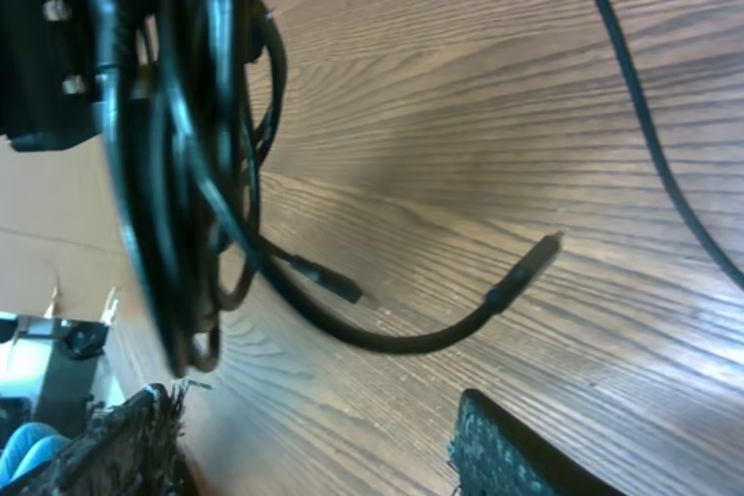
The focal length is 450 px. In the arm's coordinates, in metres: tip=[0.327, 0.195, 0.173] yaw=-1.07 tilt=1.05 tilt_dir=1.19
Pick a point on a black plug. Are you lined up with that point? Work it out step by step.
Black plug: at (539, 256)
Going straight down, the gripper lands at: (612, 398)
Error right in the picture ≈ -0.024 m
Error up in the picture ≈ 0.076 m
Picture right, in the arm's axes = (cos(yaw), sin(yaw)) = (cos(-1.07), sin(-1.07)) = (0.480, -0.877)
Picture up, in the arm's axes = (-sin(yaw), cos(yaw)) = (0.877, 0.480)
Move = error right × picture right + error up × picture up = -0.024 × (0.480, -0.877) + 0.076 × (0.877, 0.480) = (0.055, 0.058) m
Goal = tip + move = (0.327, 0.195) + (0.055, 0.058) = (0.382, 0.253) m
Distance to move = √(0.055² + 0.058²) = 0.080 m
Lined up (within 0.02 m)? 0.080 ≥ 0.02, so no
